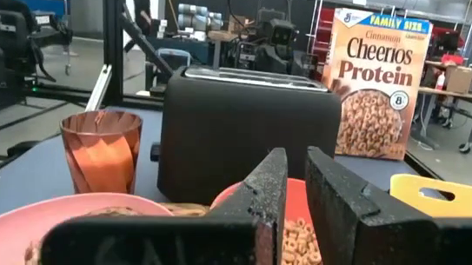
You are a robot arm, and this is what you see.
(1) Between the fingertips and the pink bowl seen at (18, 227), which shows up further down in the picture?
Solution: The pink bowl seen at (18, 227).
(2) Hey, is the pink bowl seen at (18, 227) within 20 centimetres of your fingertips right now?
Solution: No.
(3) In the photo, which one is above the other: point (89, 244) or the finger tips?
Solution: The finger tips.
